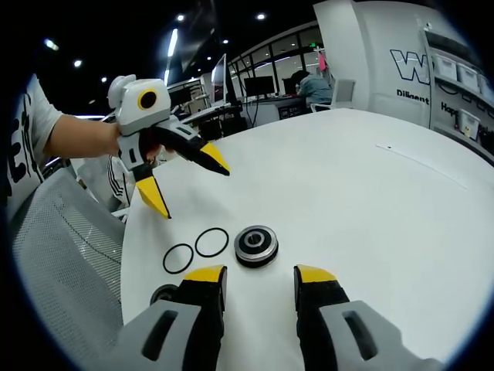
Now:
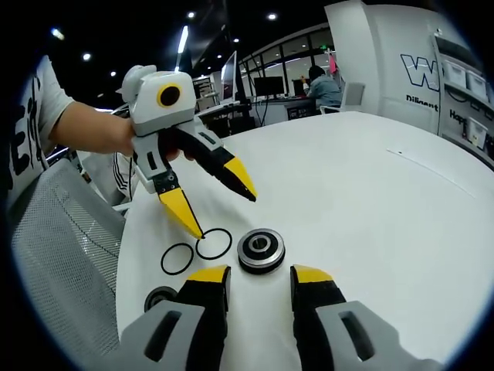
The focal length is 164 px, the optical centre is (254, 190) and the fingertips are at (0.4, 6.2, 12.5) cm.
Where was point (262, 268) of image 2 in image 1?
[258, 262]
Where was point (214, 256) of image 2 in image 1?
[213, 254]
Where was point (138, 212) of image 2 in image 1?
[136, 215]
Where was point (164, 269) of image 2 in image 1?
[166, 269]
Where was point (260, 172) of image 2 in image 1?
[252, 172]
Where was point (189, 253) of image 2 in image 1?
[189, 253]
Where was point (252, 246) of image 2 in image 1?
[247, 242]
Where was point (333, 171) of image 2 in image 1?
[324, 168]
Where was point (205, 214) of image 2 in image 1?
[201, 213]
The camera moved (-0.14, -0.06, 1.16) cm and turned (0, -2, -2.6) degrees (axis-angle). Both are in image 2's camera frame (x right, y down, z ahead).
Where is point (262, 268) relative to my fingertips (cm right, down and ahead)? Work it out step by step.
In image 1: (258, 262)
Lens distortion: small
Without the rotation = (258, 262) rotated by (0, 2, 2.6) degrees = (260, 262)
Disparity in y = 262 - 268 = -6 px, too small to triangulate
Depth ~ 12.2 cm
Right of the camera ~ 0.7 cm
Down from the camera ~ 6.3 cm
From the fingertips = (right, down, depth) - fingertips = (0.7, 6.3, 12.2) - (0.4, 6.2, 12.5) = (0.3, 0.1, -0.3) cm
Between the fingers? yes
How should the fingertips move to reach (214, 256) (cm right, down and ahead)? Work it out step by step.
In image 1: (213, 254)
Lens distortion: small
Without the rotation = (213, 254) rotated by (0, 2, 2.6) degrees = (216, 252)
Disparity in y = 252 - 256 = -4 px, too small to triangulate
Depth ~ 15.2 cm
Right of the camera ~ -3.9 cm
Down from the camera ~ 6.7 cm
From the fingertips = (right, down, depth) - fingertips = (-3.9, 6.7, 15.2) - (0.4, 6.2, 12.5) = (-4.3, 0.5, 2.7) cm
Between the fingers? no
